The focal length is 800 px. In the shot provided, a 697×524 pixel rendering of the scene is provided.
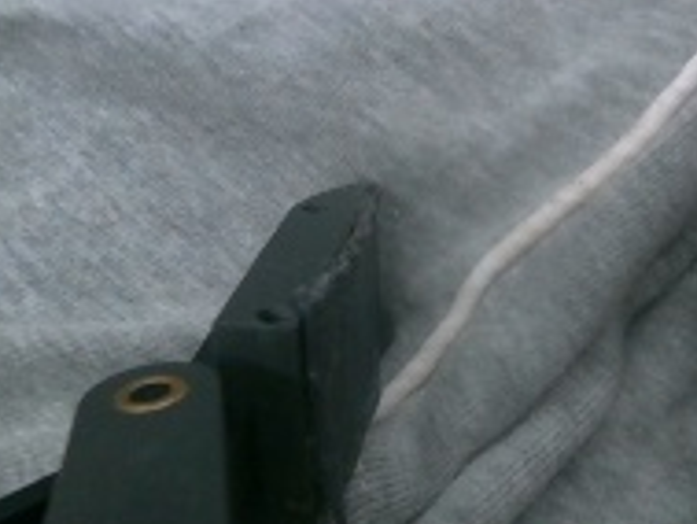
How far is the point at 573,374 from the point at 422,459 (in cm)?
1.9

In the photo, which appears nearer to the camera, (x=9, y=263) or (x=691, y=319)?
(x=691, y=319)

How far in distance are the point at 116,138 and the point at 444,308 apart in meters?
0.06

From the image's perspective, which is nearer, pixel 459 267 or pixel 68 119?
pixel 459 267

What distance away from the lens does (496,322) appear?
89 millimetres

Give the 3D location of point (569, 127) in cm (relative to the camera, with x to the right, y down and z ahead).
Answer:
(2.8, -1.7, 9.6)

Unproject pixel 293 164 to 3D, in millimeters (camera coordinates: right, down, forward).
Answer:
(-7, -13, 109)

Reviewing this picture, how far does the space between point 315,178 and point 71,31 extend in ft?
0.18

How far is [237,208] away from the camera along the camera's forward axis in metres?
0.11

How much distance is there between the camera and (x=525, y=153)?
0.318 ft

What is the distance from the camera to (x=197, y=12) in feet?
0.43

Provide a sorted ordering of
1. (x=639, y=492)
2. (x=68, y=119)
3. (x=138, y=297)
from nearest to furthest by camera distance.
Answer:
(x=639, y=492) → (x=138, y=297) → (x=68, y=119)

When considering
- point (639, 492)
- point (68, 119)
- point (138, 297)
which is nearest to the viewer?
point (639, 492)

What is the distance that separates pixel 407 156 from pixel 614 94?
2.7 centimetres

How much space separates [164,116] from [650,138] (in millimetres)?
71

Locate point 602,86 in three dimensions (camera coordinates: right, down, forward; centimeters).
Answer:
(3.2, -2.2, 9.7)

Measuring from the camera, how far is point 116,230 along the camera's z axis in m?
0.11

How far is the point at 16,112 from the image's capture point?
132mm

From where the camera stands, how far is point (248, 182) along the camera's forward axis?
111 millimetres

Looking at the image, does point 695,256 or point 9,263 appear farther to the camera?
point 9,263

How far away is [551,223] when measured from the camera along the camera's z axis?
90mm

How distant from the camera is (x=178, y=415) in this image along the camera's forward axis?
2.60 inches
